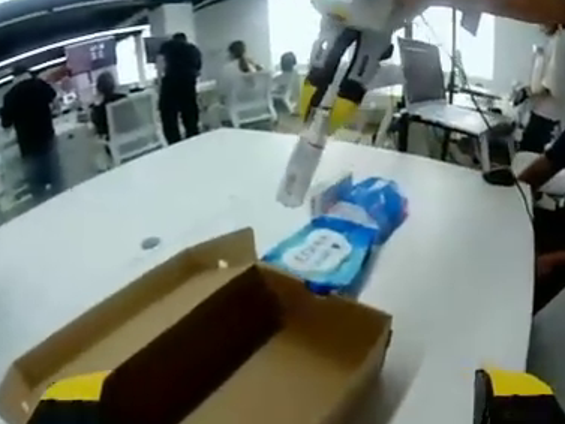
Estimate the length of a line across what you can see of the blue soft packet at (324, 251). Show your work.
Real size ≈ 11.6 cm
Opposite edges: (290, 238), (365, 268)
Apparent size = √((365 − 290)² + (268 − 238)²) = 81 px
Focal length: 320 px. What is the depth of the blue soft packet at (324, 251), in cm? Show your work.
Depth = focal length × real size ÷ apparent size = 320 × 11.6 ÷ 81 = 45.8 cm
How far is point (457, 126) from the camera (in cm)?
78.5
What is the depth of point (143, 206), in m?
0.671
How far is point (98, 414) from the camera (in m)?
0.069
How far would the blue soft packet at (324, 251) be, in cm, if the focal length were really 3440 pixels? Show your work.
Depth = focal length × real size ÷ apparent size = 3440 × 11.6 ÷ 81 = 492.6 cm
